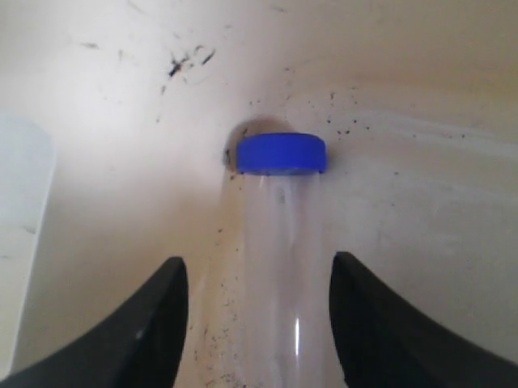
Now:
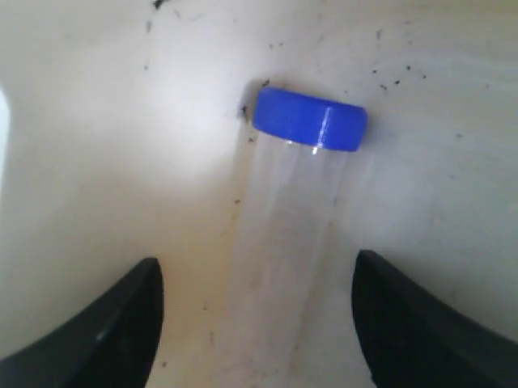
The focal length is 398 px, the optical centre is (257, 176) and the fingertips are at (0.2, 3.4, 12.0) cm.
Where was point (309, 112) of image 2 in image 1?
[288, 146]
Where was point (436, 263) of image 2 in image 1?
[387, 268]
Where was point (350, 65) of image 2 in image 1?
[311, 118]
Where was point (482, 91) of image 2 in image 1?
[410, 139]
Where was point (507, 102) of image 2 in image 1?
[428, 149]
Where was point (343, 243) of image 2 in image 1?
[320, 253]
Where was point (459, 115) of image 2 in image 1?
[396, 157]
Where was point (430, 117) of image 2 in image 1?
[376, 156]
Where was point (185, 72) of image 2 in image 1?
[185, 122]
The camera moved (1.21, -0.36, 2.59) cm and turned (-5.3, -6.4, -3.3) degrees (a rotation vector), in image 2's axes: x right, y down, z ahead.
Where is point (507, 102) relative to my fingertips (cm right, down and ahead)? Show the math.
Match in image 1: (428, 149)
Lens distortion: too large to triangulate
Estimated depth ~ 10.0 cm
Right of the camera = (x - centre x) * depth / focal length = (507 - 257) * 10.0 / 398 = 6.3 cm
Down from the camera = (y - centre y) * depth / focal length = (102 - 176) * 10.0 / 398 = -1.9 cm
Offset = (right, down, depth) - fingertips = (6.3, -1.9, 10.0) - (0.2, 3.4, 12.0) = (6.1, -5.3, -2.0) cm
Would closing now pinch that exact spot? no
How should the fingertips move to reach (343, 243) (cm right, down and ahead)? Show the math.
Match in image 1: (320, 253)
Lens distortion: small
With the camera's turn undone = (320, 253) rotated by (5.3, 6.4, 3.3) degrees = (362, 222)
Shift in y = 222 - 243 = -21 px
Pixels from centre = 222 - 176 = 46 px
Depth = (focal length * move down - pixels from centre * move ahead) / shift = (398 * (-0.36) - 46 * 2.59) / (-21) = (-143.28 - 119.14) / (-21) = -262.42 / (-21) = 12.5 cm
Right of the camera = (x - centre x) * depth / focal length = (343 - 257) * 12.5 / 398 = 2.7 cm
Down from the camera = (y - centre y) * depth / focal length = (243 - 176) * 12.5 / 398 = 2.1 cm
Offset = (right, down, depth) - fingertips = (2.7, 2.1, 12.5) - (0.2, 3.4, 12.0) = (2.5, -1.3, 0.5) cm
Would closing now pinch that exact spot? maybe
